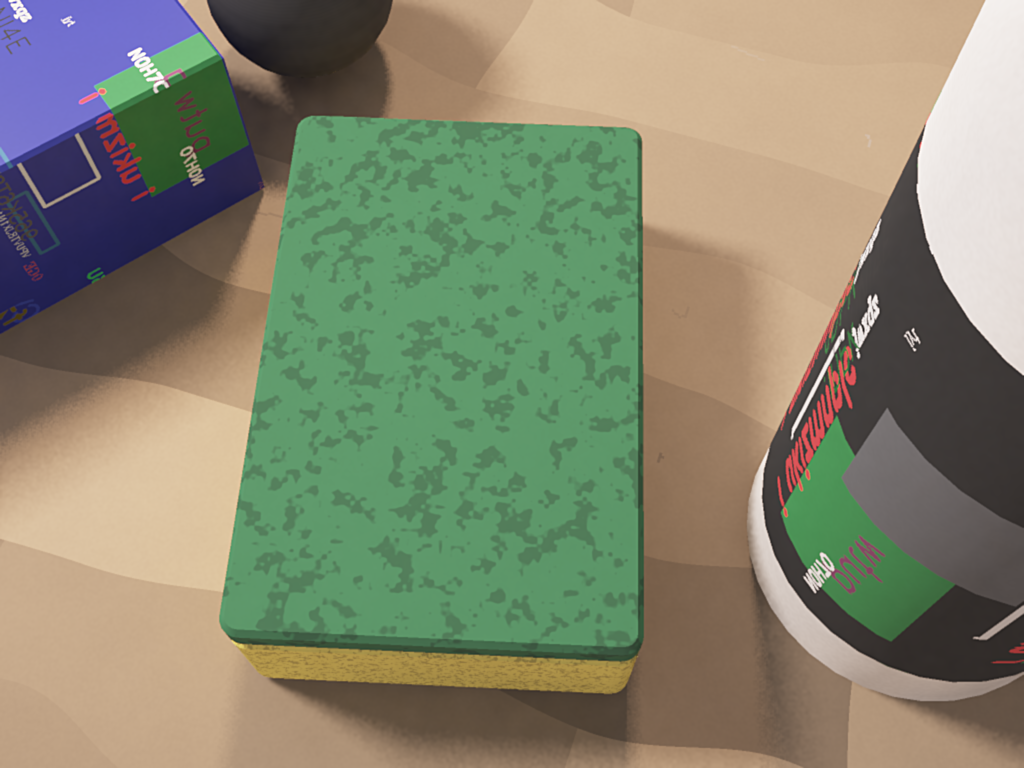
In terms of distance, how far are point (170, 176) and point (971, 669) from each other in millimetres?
167

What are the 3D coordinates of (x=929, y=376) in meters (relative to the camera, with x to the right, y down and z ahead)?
(0.046, -0.001, 0.129)

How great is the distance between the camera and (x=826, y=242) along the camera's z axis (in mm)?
244

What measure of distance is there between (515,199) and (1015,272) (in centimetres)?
11.6

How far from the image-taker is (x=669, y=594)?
0.211m

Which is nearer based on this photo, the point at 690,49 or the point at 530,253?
the point at 530,253

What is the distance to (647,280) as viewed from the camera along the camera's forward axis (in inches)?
9.46

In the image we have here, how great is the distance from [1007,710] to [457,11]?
0.185 m

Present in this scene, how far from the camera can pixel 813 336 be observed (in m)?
0.234

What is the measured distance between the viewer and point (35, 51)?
214mm

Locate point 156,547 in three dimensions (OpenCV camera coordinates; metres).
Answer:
(-0.064, 0.030, 0.215)

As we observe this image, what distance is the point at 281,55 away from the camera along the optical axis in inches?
9.53

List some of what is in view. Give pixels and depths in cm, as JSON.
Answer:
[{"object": "sponge", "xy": [449, 412], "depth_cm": 19.4}]

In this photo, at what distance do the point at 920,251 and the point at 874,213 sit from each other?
12.9 cm

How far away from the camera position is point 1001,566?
14.5 cm

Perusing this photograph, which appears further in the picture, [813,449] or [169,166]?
[169,166]

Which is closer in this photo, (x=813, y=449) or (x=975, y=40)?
(x=975, y=40)

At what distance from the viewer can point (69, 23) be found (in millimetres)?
217
